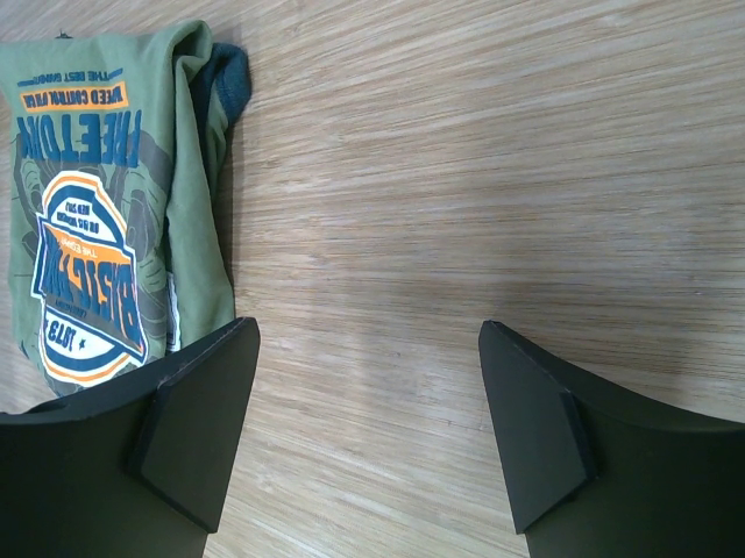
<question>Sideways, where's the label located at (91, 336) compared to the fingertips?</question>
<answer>16.2 cm left</answer>
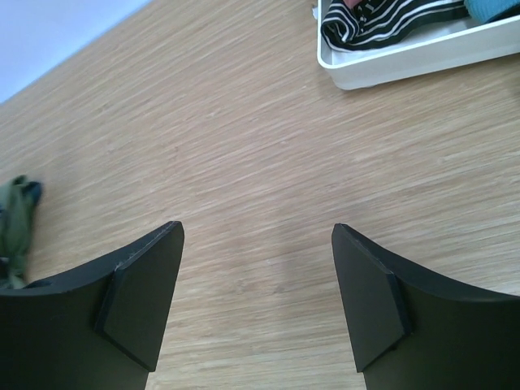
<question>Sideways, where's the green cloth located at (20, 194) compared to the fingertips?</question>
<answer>32.2 cm left</answer>
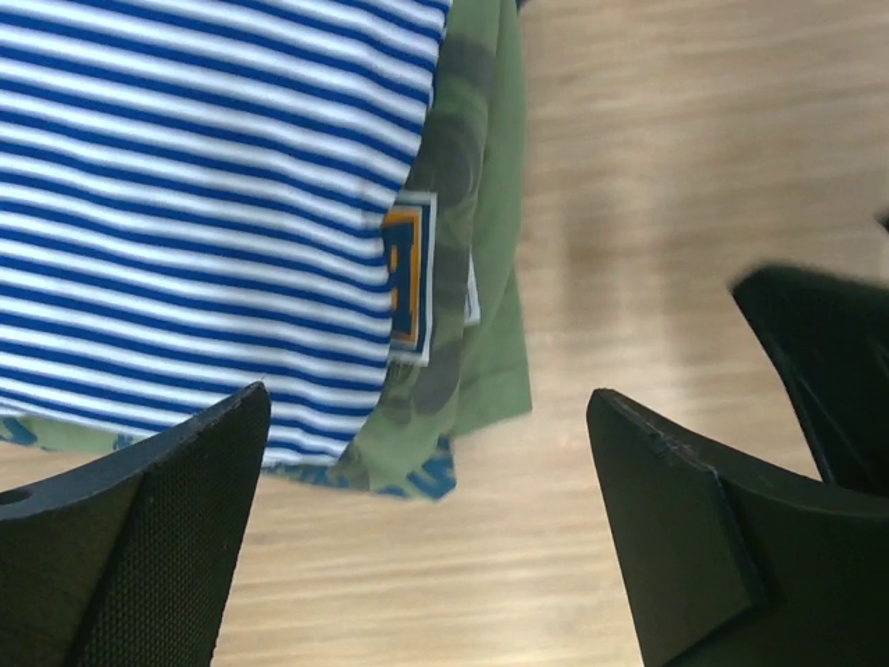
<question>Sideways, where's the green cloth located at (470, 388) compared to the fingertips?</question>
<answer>1.4 cm right</answer>
